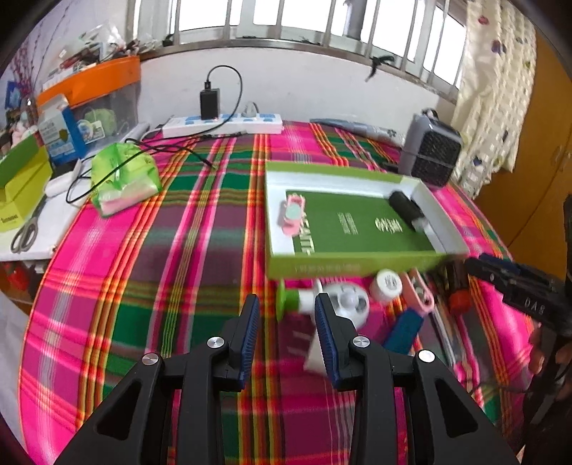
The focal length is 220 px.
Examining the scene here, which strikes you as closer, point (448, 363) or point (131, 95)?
point (448, 363)

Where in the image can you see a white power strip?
[260,126]

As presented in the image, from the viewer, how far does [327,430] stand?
109 mm

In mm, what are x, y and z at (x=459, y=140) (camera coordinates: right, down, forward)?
(301, -178, 259)

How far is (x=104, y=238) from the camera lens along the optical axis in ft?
0.63

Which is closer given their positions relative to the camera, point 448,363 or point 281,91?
point 448,363

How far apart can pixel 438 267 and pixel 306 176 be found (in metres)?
0.20

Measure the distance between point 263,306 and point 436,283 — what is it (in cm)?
19.0

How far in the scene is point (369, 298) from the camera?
18.5 centimetres

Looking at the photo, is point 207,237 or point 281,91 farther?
point 281,91

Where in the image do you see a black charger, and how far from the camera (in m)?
(209, 102), 0.357 m

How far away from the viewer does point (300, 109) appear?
565 millimetres

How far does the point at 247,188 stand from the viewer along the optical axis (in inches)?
10.63

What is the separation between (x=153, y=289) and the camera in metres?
0.17

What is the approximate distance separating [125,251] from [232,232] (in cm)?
12.0

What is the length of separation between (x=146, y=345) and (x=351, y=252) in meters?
0.21

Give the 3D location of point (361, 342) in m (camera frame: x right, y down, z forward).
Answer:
(0.029, 0.038, 0.075)

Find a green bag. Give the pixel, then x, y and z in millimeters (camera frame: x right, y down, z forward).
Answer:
(123, 176), at (-196, -80, 205)

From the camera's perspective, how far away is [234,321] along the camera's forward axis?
8.9cm

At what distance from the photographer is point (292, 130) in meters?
0.44
